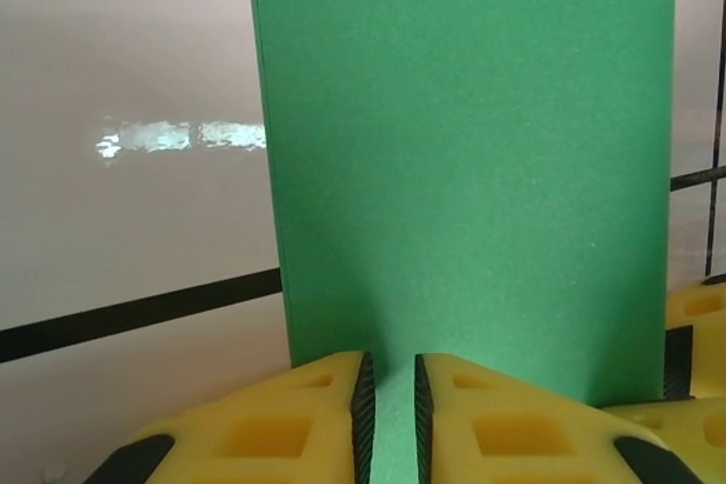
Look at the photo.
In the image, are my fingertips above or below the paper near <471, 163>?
below
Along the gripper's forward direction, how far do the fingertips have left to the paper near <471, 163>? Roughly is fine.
2 centimetres
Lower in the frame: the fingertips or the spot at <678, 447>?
the spot at <678, 447>
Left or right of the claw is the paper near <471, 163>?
right
